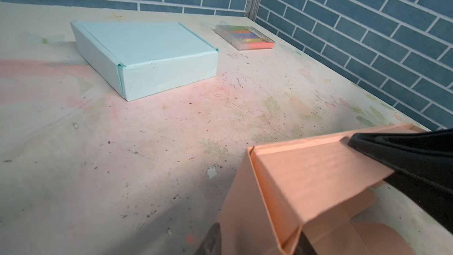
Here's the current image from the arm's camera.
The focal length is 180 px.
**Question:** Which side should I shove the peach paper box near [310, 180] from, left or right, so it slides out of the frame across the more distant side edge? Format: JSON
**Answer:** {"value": "right"}

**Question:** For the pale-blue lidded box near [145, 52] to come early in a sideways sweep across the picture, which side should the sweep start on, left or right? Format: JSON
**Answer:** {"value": "left"}

